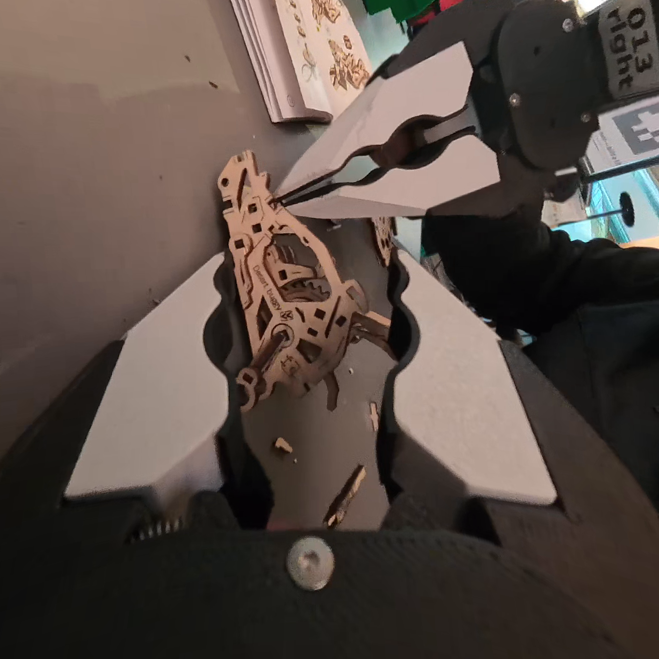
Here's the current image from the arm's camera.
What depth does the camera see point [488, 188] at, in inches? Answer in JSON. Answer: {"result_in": 7.0}
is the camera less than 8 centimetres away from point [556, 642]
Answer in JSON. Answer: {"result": true}
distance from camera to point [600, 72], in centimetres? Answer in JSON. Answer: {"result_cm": 17.5}
